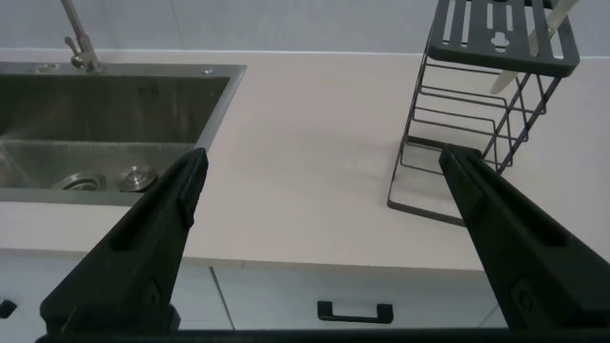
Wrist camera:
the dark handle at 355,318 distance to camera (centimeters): 43
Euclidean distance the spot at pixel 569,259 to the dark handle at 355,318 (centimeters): 40
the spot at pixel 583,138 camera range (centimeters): 50
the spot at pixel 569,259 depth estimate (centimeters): 7
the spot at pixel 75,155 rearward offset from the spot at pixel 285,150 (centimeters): 25
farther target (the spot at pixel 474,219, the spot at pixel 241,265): spot at pixel 241,265
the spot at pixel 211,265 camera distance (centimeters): 34
